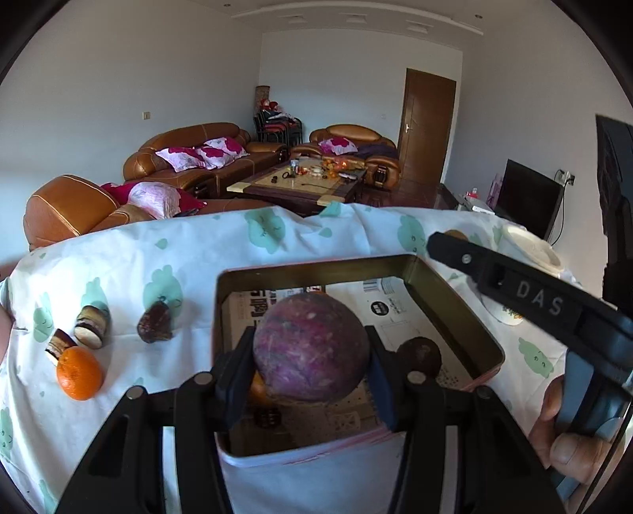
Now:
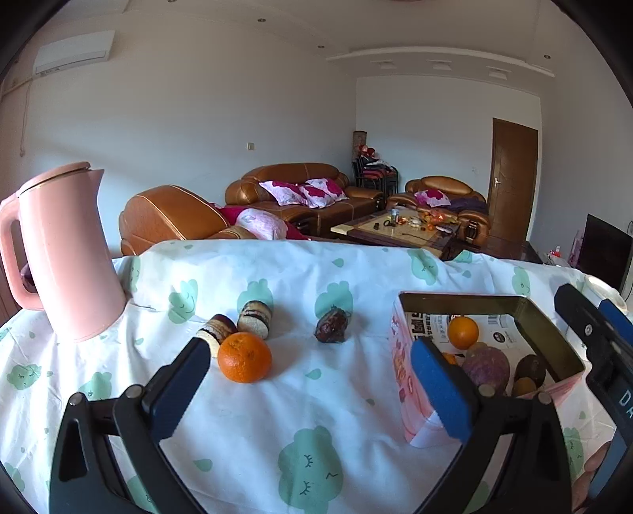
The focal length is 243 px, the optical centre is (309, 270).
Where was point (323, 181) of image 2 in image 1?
[222, 140]
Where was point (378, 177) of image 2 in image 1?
[280, 130]
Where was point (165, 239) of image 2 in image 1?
[61, 235]
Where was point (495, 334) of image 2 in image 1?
[374, 305]
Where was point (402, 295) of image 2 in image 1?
[223, 274]
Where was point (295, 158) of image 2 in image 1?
[193, 121]
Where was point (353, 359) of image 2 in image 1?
[177, 360]
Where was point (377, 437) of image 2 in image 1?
hidden
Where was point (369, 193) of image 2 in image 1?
[271, 147]
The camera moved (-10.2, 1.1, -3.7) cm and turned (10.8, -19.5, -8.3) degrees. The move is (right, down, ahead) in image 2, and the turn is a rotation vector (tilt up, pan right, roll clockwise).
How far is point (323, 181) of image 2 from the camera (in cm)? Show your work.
Same point in image 1: (222, 140)
Lens distortion: too large to triangulate
Depth ≈ 303.2 cm
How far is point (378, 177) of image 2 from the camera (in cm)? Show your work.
Same point in image 1: (280, 130)
Lens distortion: too large to triangulate
Depth ≈ 371.2 cm
